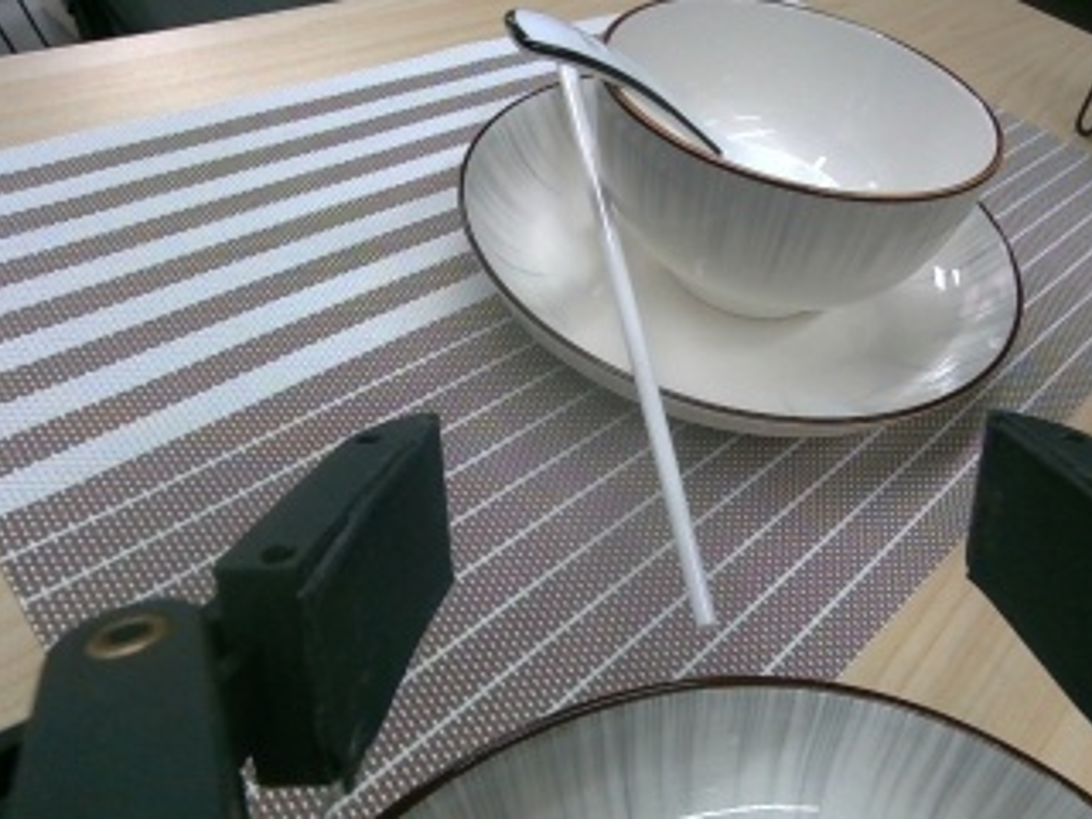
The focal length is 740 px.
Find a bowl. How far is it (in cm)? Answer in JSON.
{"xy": [789, 230], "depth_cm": 17.8}
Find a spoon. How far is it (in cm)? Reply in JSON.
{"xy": [544, 35], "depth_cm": 17.0}
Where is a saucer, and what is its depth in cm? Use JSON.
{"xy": [817, 373], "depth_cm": 22.7}
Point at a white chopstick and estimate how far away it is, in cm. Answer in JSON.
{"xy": [650, 400], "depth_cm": 17.1}
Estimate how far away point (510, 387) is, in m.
0.216
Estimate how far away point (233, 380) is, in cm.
20.2
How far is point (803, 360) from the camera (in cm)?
23.1
